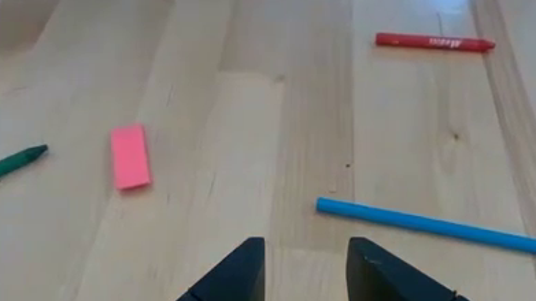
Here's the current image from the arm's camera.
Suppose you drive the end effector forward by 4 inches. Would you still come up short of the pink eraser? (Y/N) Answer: Y.
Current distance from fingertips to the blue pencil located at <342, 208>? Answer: 5.5 inches.
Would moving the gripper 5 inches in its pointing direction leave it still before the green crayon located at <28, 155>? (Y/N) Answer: Y.
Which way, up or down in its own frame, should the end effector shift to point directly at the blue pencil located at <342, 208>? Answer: Down.
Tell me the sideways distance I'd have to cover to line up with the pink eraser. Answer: Left: 3.8 inches.
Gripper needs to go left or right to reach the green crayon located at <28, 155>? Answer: Left.
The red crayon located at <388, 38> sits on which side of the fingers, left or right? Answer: Right.
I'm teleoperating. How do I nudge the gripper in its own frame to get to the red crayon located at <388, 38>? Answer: Right: 3.0 inches, up: 1.8 inches and forward: 9.7 inches.
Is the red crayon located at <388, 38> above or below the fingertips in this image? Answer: Above.
